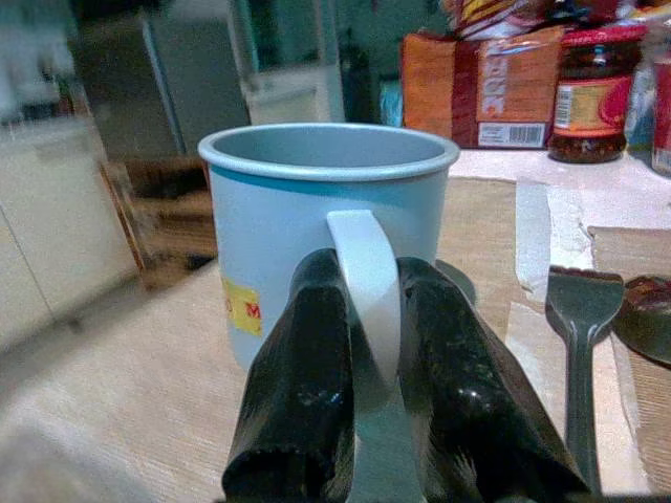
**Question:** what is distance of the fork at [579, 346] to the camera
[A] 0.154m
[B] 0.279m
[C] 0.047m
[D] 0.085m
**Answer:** A

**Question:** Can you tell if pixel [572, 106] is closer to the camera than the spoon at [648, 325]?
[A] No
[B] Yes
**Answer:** A

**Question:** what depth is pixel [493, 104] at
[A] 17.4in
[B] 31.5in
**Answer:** A

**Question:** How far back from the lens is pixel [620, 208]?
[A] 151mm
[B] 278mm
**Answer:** B

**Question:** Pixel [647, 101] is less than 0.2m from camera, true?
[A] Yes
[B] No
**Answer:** B

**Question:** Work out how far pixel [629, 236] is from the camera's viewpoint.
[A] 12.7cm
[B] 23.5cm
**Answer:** B

